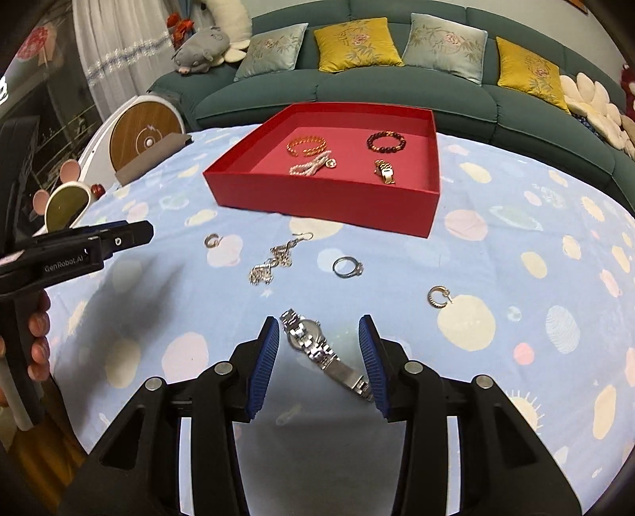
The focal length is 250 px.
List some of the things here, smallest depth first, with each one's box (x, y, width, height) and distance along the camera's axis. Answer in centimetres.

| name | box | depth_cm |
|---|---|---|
| silver wristwatch | [280, 309, 93, 92] | 15.8 |
| red box | [204, 102, 236, 135] | 17.8 |
| silver dangling earring | [248, 232, 66, 53] | 20.6 |
| gold bracelet | [287, 135, 40, 22] | 33.1 |

